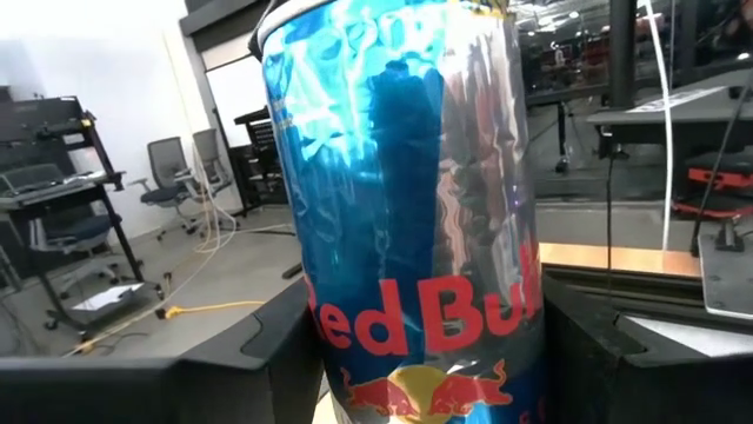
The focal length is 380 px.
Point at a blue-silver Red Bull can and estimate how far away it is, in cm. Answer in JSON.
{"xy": [400, 212], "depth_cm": 6.2}
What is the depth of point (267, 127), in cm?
224.8
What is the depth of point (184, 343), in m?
2.186
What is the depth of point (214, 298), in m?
2.670
